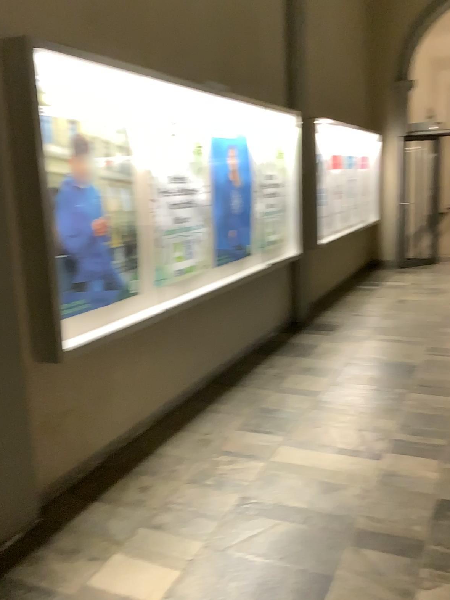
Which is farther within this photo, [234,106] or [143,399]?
[234,106]

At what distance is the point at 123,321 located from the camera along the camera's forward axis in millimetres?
3501

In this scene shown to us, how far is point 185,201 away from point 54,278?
1452mm

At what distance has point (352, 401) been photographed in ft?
13.9

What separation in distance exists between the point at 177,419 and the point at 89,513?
1.22 metres

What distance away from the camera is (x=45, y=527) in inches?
111

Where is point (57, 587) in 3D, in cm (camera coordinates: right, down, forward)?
(-66, 114, 242)

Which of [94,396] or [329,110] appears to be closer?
[329,110]

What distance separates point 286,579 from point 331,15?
231 cm

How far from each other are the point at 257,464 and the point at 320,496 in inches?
18.3

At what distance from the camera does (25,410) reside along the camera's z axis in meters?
2.71

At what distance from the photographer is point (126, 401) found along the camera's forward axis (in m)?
3.64

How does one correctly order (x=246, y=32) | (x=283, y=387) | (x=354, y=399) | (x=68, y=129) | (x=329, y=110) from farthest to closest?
(x=246, y=32)
(x=283, y=387)
(x=354, y=399)
(x=68, y=129)
(x=329, y=110)

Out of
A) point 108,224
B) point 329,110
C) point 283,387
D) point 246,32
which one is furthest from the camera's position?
point 246,32

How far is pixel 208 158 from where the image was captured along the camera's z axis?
440 centimetres

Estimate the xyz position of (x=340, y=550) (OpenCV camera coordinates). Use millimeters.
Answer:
(488, 1057, 2590)

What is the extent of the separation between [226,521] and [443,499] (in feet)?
3.47

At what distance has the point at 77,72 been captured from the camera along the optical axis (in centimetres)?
295

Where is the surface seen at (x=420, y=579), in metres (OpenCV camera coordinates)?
(0.76, 1.08, 2.39)

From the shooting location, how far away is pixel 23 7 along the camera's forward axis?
8.89 feet

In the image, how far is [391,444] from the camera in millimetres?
3554

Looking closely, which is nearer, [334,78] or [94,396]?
[334,78]

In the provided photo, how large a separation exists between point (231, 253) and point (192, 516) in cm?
245
